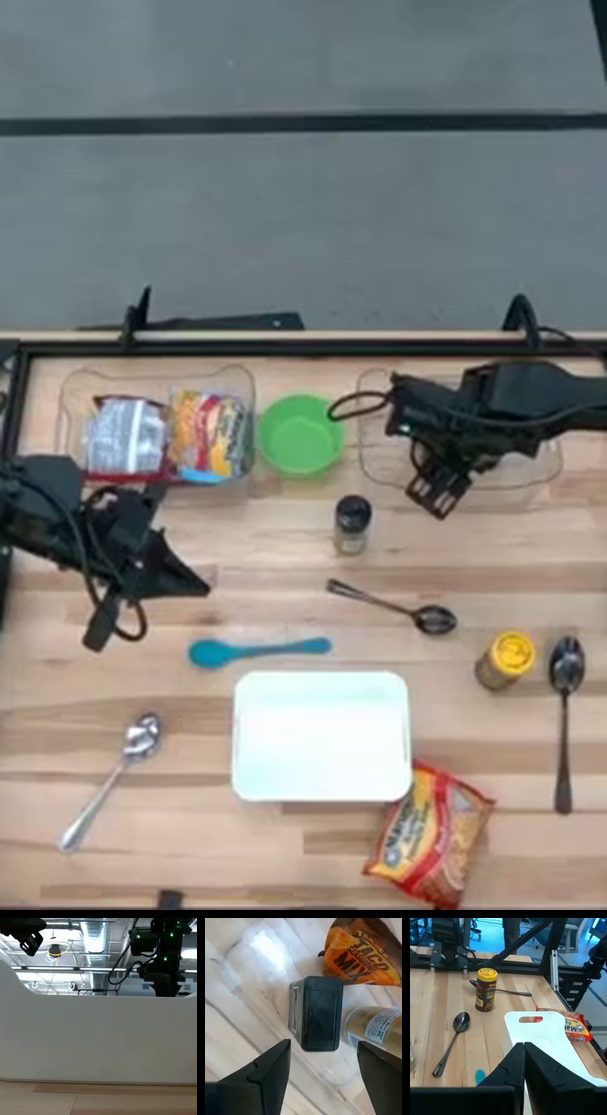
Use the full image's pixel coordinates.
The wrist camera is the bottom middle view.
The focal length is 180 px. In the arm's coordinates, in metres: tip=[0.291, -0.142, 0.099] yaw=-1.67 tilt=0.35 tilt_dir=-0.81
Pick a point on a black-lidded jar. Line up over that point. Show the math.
Black-lidded jar: at (316, 1014)
Where the gripper would land: (314, 1038)
Gap right in the picture ≈ 0.001 m
Gap up in the picture ≈ 0.018 m
Picture right, in the arm's axes = (cos(yaw), sin(yaw)) = (cos(-1.67), sin(-1.67)) = (-0.099, -0.995)
Picture up, in the arm's axes = (-sin(yaw), cos(yaw)) = (0.995, -0.099)
Move = gap right × picture right + gap up × picture up = 0.001 × (-0.099, -0.995) + 0.018 × (0.995, -0.099) = (0.018, -0.003) m
New position = tip + move = (0.291, -0.142) + (0.018, -0.003) = (0.309, -0.145) m
Length of the move = √(0.018² + (-0.003)²) = 0.018 m
Lined up before moving (within 0.02 m)? 0.018 < 0.02, so yes
